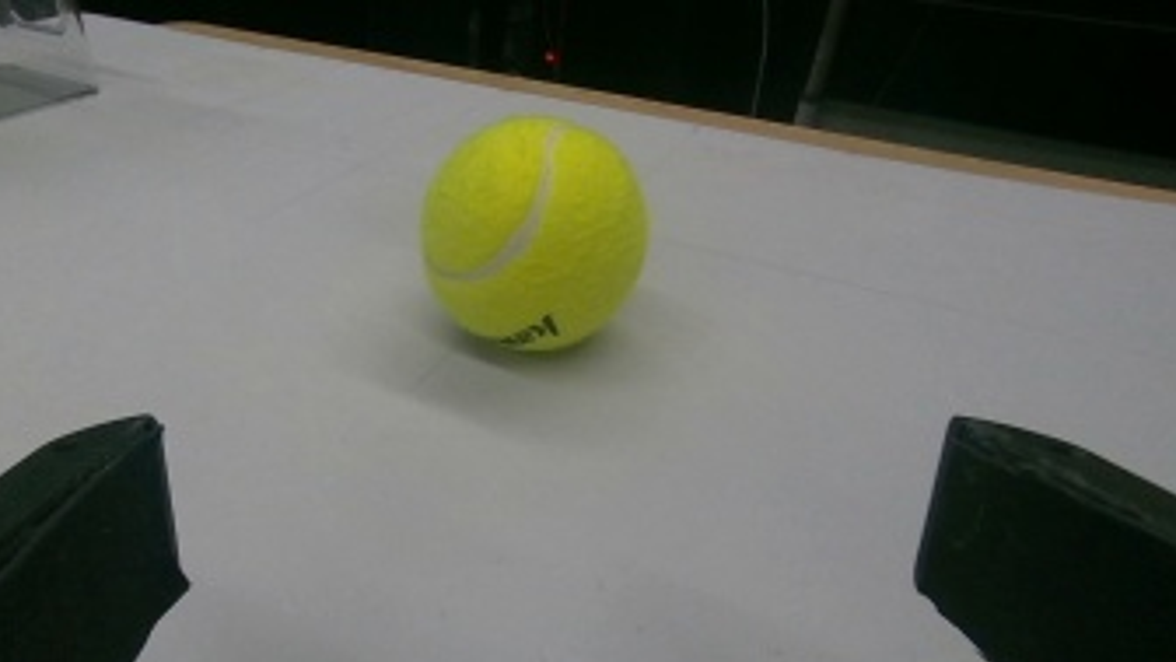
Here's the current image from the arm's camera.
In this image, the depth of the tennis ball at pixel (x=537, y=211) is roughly 0.193 m.
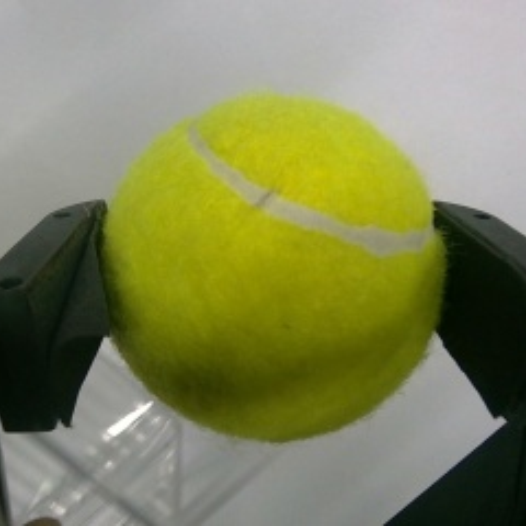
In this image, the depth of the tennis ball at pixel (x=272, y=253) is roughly 0.075 m.
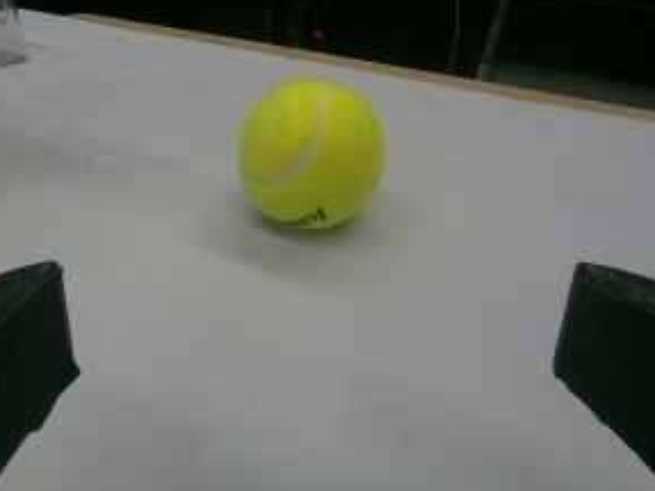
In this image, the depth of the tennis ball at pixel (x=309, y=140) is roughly 0.196 m.
